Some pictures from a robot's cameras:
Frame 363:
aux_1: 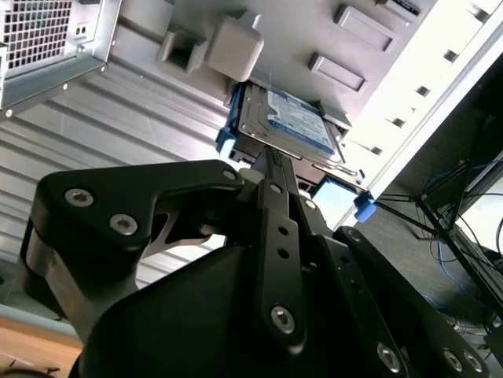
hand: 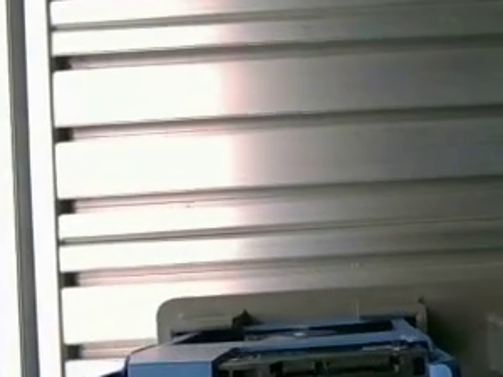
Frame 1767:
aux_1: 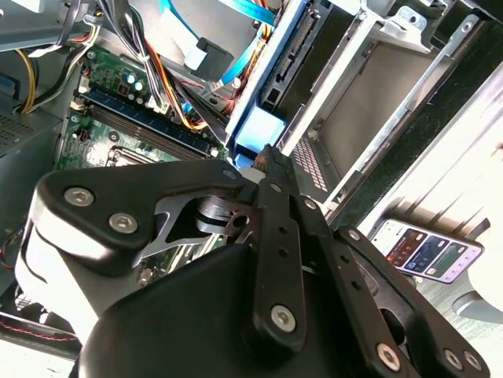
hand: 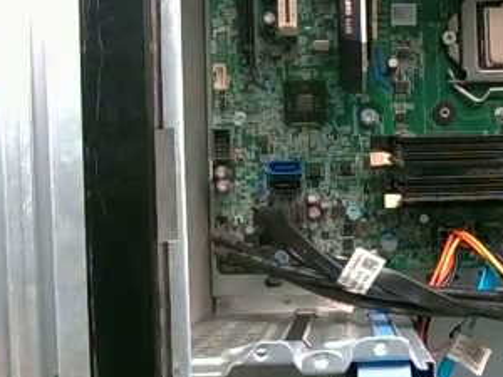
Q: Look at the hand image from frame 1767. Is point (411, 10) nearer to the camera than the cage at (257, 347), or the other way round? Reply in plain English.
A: The cage at (257, 347), it seems.
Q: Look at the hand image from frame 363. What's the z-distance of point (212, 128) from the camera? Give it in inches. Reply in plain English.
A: Somewhere near 14.7 inches.
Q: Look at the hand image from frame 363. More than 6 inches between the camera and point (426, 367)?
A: Yes.
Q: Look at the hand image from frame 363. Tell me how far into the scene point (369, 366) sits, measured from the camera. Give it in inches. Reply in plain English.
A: Looks like 7.9 inches.
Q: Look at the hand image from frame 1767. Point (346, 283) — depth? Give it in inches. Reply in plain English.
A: I'd estimate 10.7 inches.
